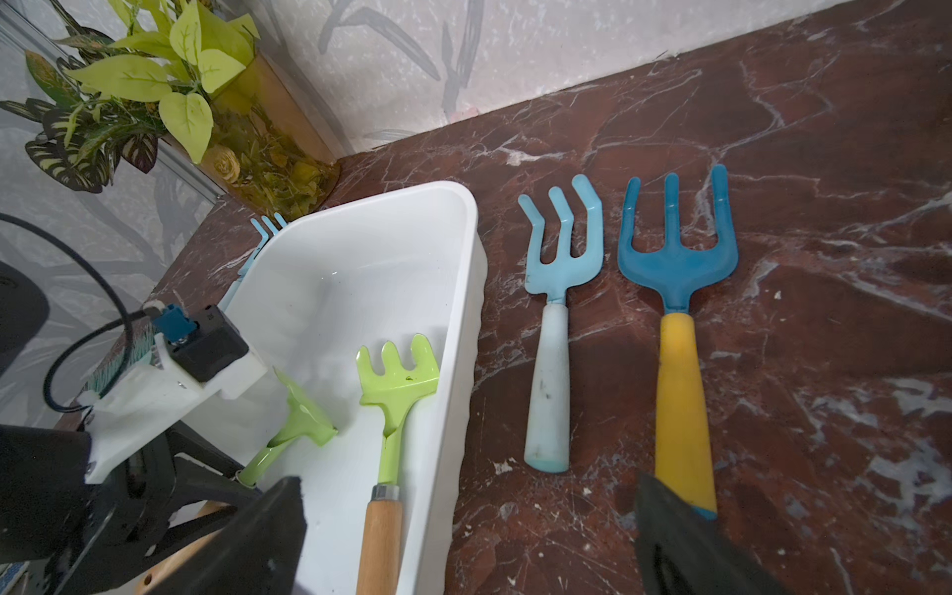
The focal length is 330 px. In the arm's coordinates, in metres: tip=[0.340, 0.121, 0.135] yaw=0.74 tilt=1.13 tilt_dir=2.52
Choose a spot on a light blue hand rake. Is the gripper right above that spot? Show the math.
Light blue hand rake: pixel (570, 271)
Where the gripper would land: (558, 525)
Gap right in the image ≈ 0.035 m
Gap up in the image ≈ 0.155 m
Image right, in the arm's axes = (cos(yaw), sin(yaw)) = (cos(0.74), sin(0.74)) = (0.738, 0.674)
Image up, in the arm's axes = (-sin(yaw), cos(yaw)) = (-0.674, 0.738)
Move = gap right * image right + gap up * image up = 0.035 * (0.738, 0.674) + 0.155 * (-0.674, 0.738) = (-0.079, 0.138) m
Goal = tip + move = (0.340, 0.121) + (-0.079, 0.138) = (0.261, 0.259) m
Distance to move = sqrt((-0.079)^2 + 0.138^2) = 0.159 m
Lined up (within 0.02 m)? 0.159 >= 0.02, so no
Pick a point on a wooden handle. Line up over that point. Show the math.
Wooden handle: pixel (378, 573)
Where the gripper would land: (558, 525)
Gap right in the image ≈ -0.101 m
Gap up in the image ≈ -0.022 m
Image right, in the arm's axes = (cos(yaw), sin(yaw)) = (cos(0.74), sin(0.74)) = (0.738, 0.674)
Image up, in the arm's axes = (-sin(yaw), cos(yaw)) = (-0.674, 0.738)
Move = gap right * image right + gap up * image up = -0.101 * (0.738, 0.674) + (-0.022) * (-0.674, 0.738) = (-0.060, -0.084) m
Goal = tip + move = (0.340, 0.121) + (-0.060, -0.084) = (0.280, 0.037) m
Distance to move = sqrt((-0.060)^2 + (-0.084)^2) = 0.103 m
Lined up before the move (within 0.02 m)? 0.103 >= 0.02, so no
